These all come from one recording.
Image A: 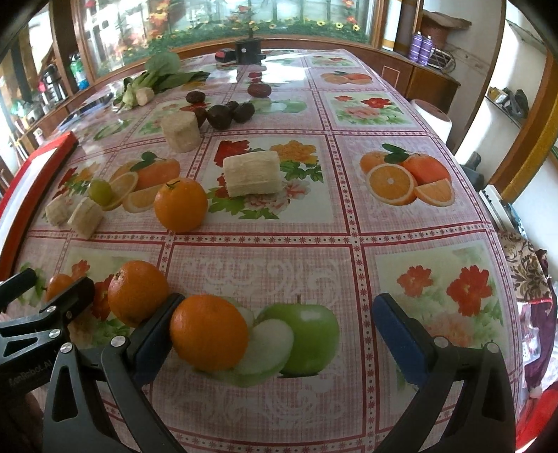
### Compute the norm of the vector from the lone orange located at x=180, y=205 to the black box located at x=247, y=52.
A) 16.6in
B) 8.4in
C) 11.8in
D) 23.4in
A

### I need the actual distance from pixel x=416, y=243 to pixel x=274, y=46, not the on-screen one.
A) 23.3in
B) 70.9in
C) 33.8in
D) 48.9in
D

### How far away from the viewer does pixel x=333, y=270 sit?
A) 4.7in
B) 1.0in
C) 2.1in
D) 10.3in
A

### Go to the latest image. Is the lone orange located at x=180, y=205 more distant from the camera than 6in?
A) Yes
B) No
B

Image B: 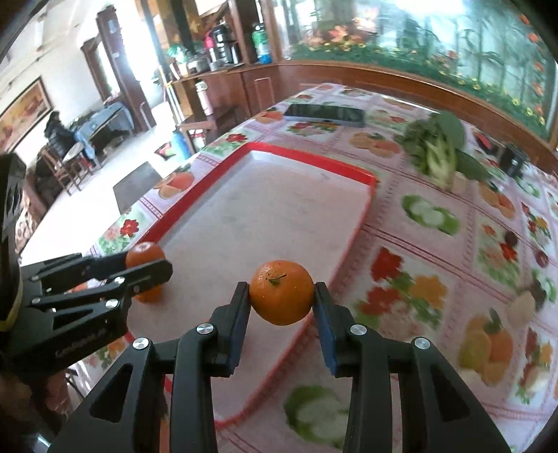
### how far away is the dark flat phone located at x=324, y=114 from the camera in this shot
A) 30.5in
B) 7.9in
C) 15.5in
C

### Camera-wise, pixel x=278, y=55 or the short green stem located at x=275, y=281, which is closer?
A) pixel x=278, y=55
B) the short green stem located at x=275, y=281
B

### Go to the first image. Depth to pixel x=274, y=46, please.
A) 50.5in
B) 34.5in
B

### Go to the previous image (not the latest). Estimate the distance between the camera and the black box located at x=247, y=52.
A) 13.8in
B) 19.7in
A

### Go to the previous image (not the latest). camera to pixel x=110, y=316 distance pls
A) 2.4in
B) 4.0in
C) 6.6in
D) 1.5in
B

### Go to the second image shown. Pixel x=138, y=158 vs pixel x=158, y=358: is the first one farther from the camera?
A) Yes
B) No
A

